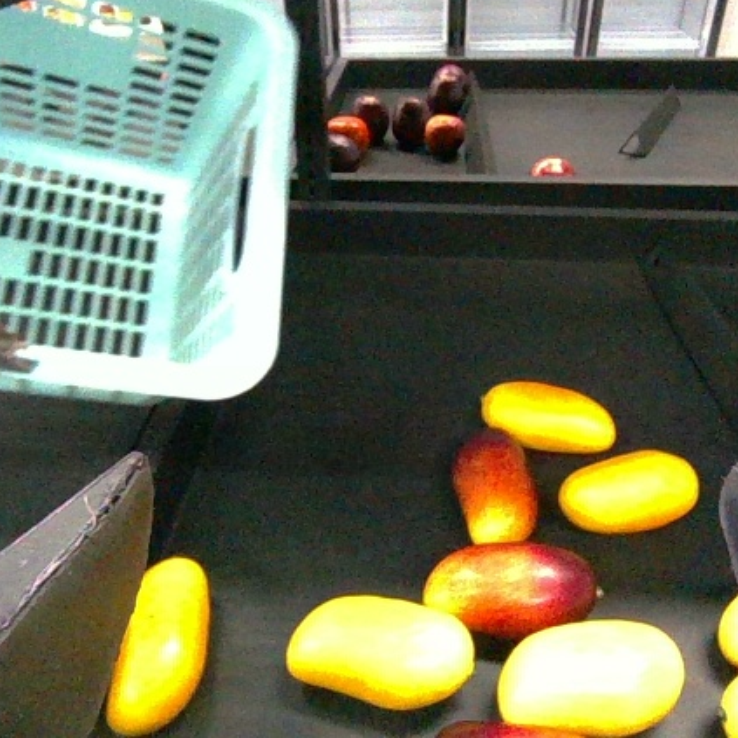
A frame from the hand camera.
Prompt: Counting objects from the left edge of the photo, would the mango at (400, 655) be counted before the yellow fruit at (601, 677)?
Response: Yes.

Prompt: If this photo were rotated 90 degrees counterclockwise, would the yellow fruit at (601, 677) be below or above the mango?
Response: Above.

